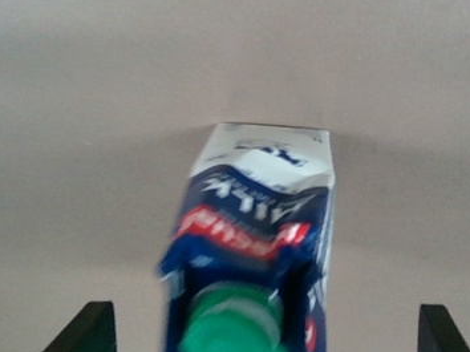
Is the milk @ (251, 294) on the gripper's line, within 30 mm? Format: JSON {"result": true}
